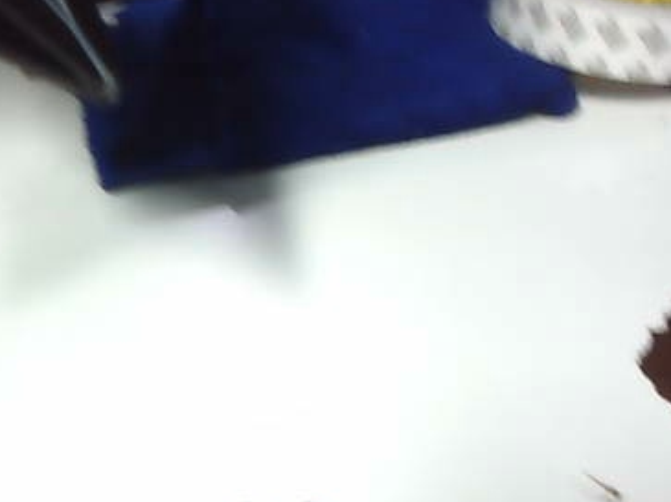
How far away does the surface at (168, 460) sit from the point where this was shot?
1. 0.231 metres
2. 0.158 metres
3. 0.339 metres

1

Along the viewing direction, how far away is the surface at (265, 278)?
1. 0.298 metres
2. 0.160 metres

1

Which of the two, the surface at (103, 208) or the surface at (591, 285), is further from the camera?
1. the surface at (591, 285)
2. the surface at (103, 208)

2

Is the surface at (578, 227) more remote from the camera than the surface at (660, 350)?
1. No
2. Yes

2

